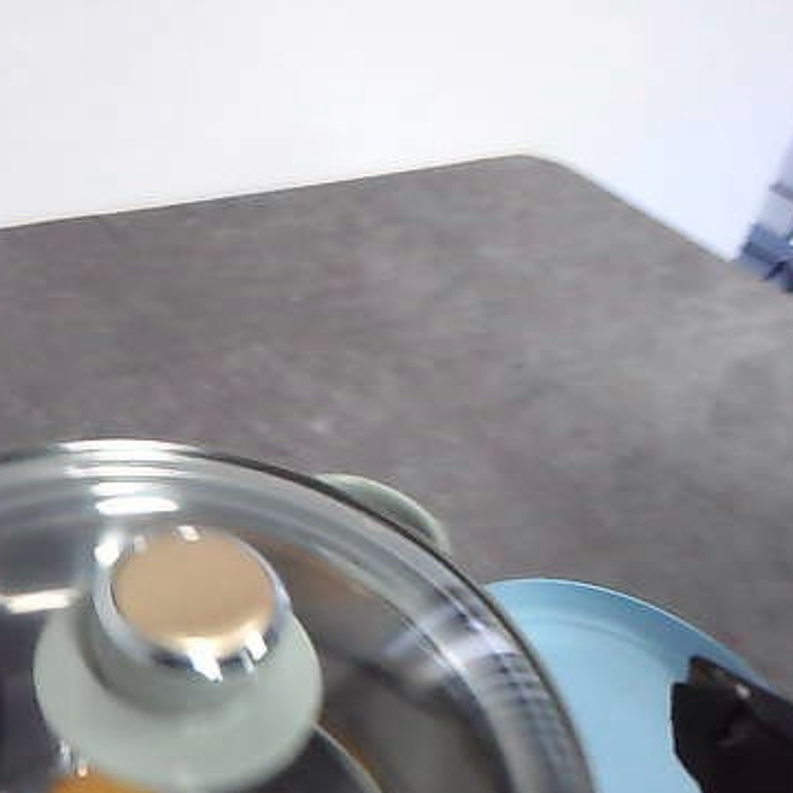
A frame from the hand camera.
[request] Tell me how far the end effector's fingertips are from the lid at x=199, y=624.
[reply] roughly 10.8 cm
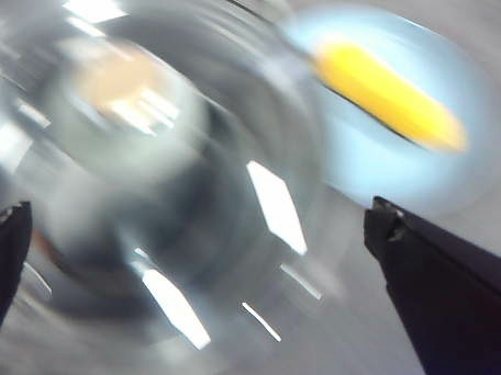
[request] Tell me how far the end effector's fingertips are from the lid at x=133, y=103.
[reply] roughly 10.1 cm
